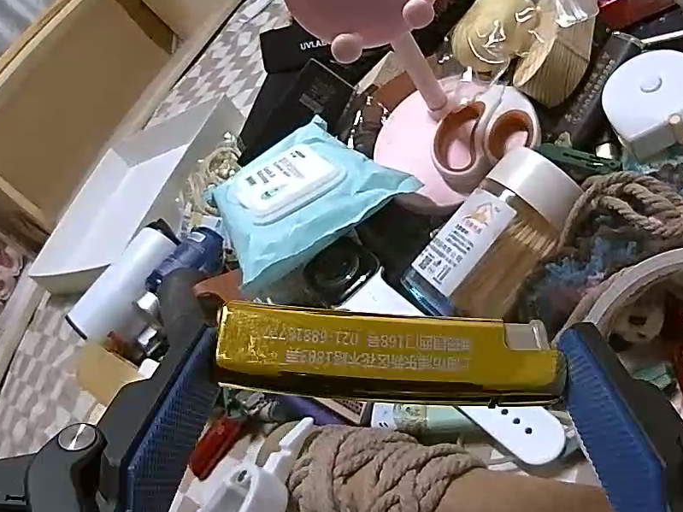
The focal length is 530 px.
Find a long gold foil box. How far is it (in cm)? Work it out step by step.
Location: (280, 349)
Endpoints: (387, 400), (393, 316)
Size in the image = sqrt((393 - 387)^2 + (400 - 316)^2) = 84 px
Physical size ≈ 1.8 cm
Distance = focal length * physical size / size in the image = 530 * 1.8 / 84 = 11.4 cm
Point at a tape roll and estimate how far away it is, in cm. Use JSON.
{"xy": [622, 291], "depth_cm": 15.9}
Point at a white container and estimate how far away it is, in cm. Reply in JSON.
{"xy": [132, 186], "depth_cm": 73.9}
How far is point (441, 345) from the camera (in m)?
0.11
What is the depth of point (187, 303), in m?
0.33
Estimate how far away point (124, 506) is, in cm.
6.0
